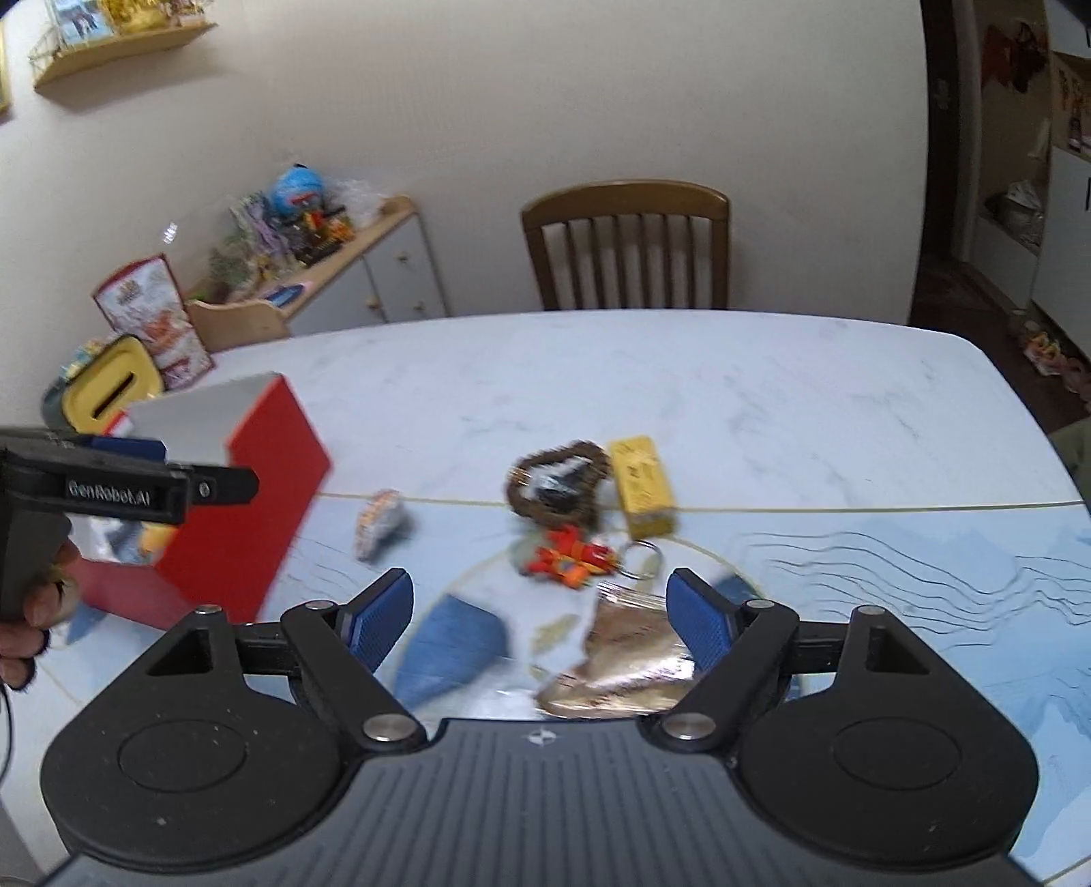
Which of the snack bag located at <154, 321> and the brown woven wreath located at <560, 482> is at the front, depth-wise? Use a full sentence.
Between the snack bag located at <154, 321> and the brown woven wreath located at <560, 482>, the one that comes first in depth is the brown woven wreath.
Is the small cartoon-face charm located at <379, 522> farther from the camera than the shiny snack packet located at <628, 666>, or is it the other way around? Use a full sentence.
Comparing how far the small cartoon-face charm located at <379, 522> and the shiny snack packet located at <628, 666> are from the camera, the farther is the small cartoon-face charm.
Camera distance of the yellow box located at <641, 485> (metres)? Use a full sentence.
From where the picture was taken, the yellow box located at <641, 485> is about 0.333 m away.
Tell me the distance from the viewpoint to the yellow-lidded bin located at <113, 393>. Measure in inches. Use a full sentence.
Seen from the camera, the yellow-lidded bin located at <113, 393> lies at a depth of 21.9 in.
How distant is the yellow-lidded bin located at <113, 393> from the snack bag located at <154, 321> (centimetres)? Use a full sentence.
The distance from the snack bag located at <154, 321> to the yellow-lidded bin located at <113, 393> is 13.3 cm.
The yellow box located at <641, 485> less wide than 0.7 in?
no
